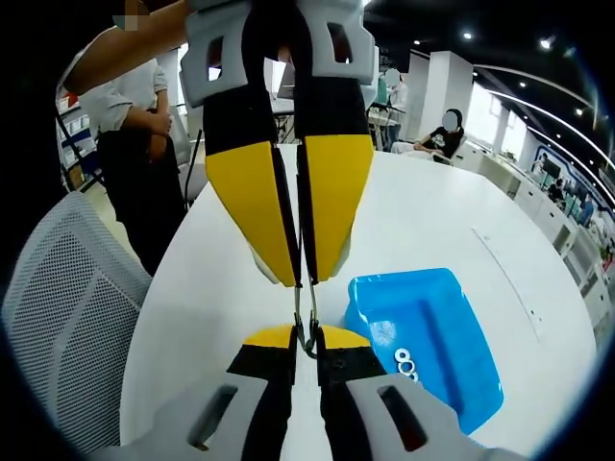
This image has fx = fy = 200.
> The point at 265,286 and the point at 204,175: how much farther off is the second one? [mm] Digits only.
931
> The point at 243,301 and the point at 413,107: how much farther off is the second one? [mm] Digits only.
3169
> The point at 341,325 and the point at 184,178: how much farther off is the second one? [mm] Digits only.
926
